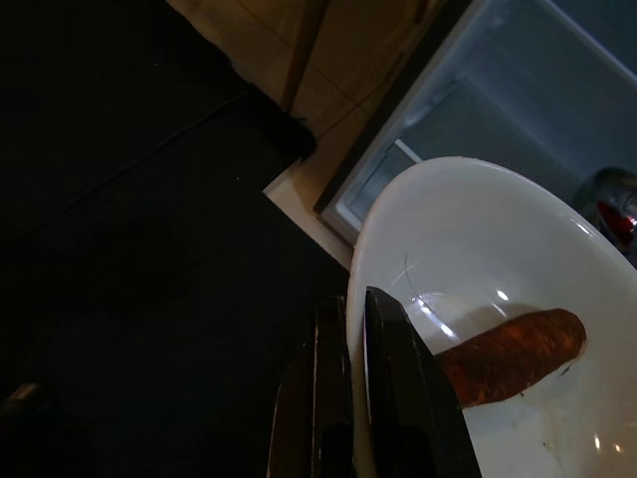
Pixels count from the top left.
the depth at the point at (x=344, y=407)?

6.7cm

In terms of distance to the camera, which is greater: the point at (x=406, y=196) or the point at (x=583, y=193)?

The point at (x=583, y=193)

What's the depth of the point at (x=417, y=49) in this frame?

46.5cm

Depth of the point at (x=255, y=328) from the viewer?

71.6cm

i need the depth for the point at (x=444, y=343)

15.4cm

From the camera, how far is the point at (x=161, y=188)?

76.4cm

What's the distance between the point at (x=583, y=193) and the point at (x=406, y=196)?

64.6cm

